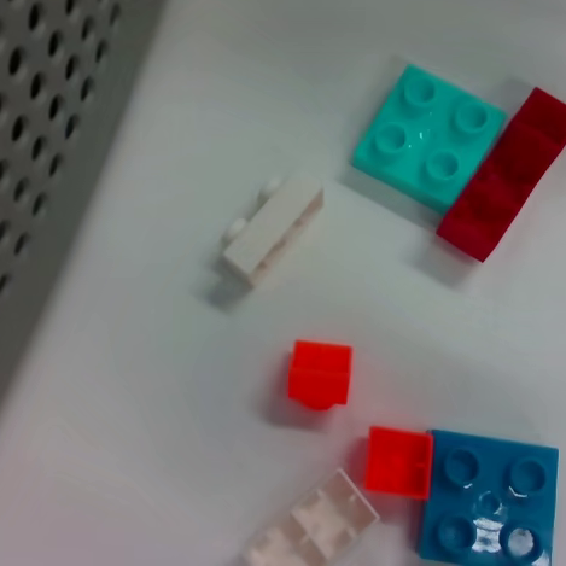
The maximum extent of the dark red block located at (509, 174) is roughly 5 centimetres.
Measured from the camera, the white block located at (275, 233) is 19 centimetres away.
